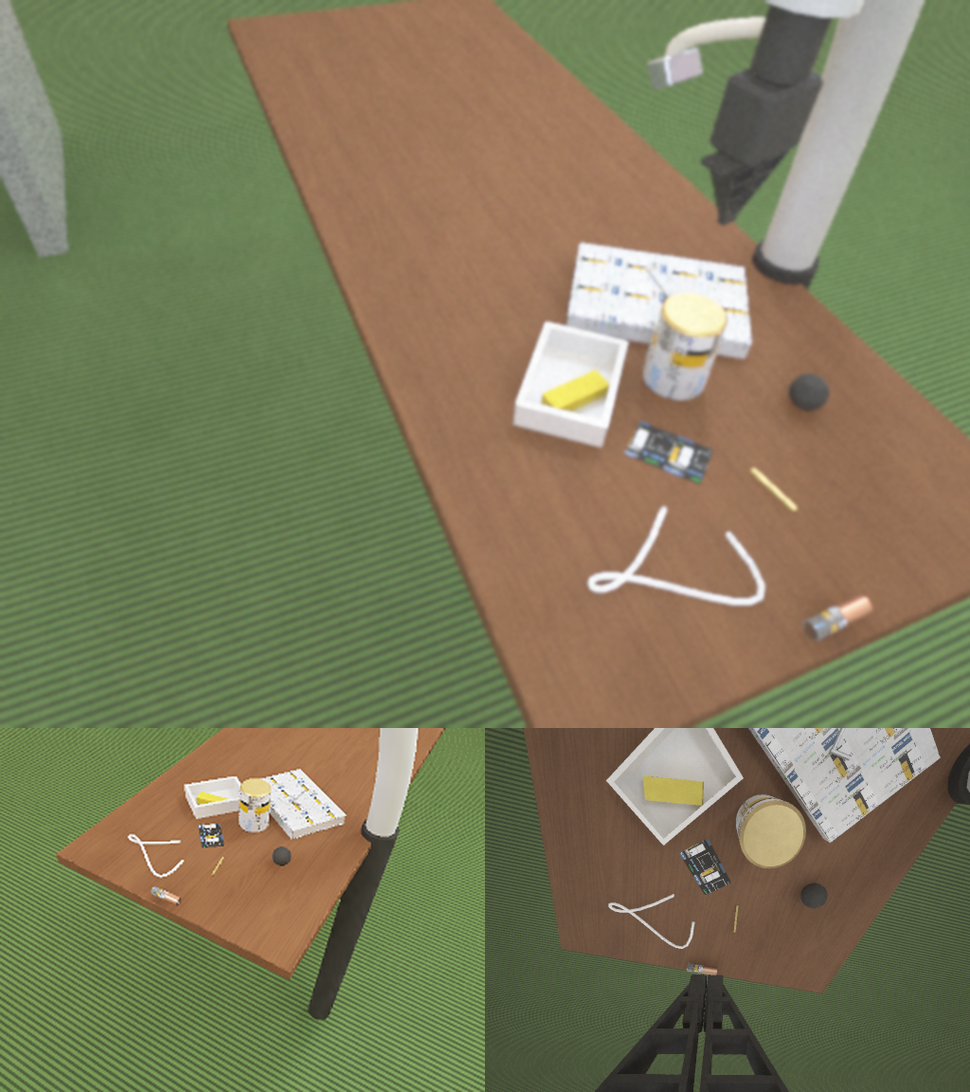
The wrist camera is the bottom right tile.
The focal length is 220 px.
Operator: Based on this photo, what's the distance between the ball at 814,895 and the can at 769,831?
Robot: Close to 16.5 cm.
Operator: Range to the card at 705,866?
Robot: 37.3 cm.
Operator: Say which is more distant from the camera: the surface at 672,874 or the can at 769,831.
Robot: The surface at 672,874.
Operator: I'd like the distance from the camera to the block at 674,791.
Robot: Maybe 29.7 cm.
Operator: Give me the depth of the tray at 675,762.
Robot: 29.6 cm, roughly.
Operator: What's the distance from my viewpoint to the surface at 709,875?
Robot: Roughly 38.1 cm.
